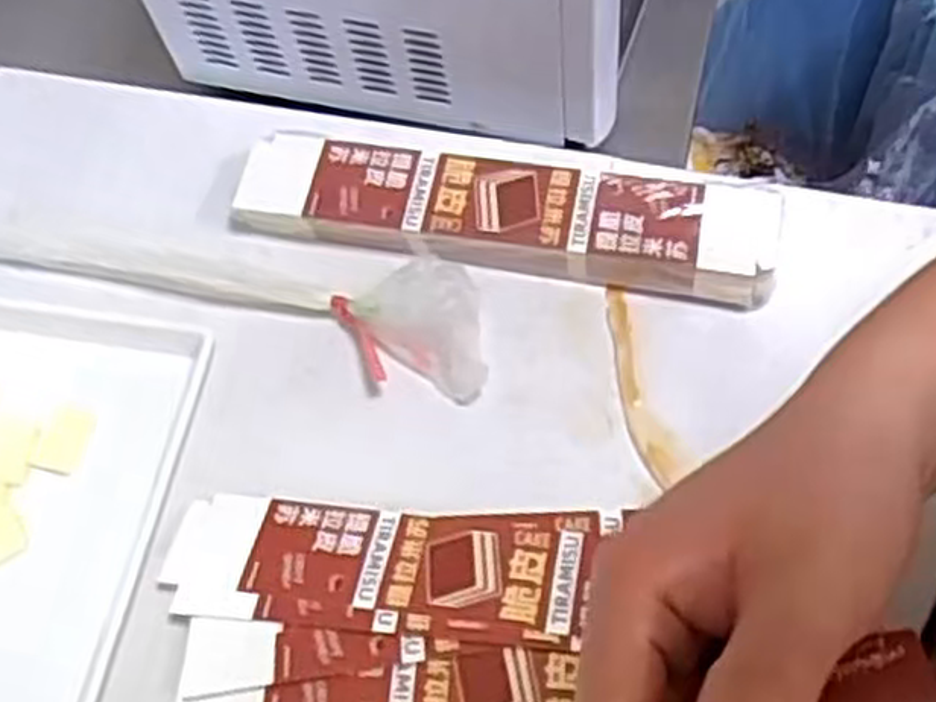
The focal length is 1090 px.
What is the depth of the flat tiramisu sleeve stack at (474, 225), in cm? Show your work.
Edges: (246, 166), (778, 252)
Real size ~ 35.2 cm
Size in the image = sqrt((778 - 246)**2 + (252 - 166)**2) = 539 px
Distance from the camera = focal length * real size / size in the image = 1090 * 35.2 / 539 = 71.2 cm
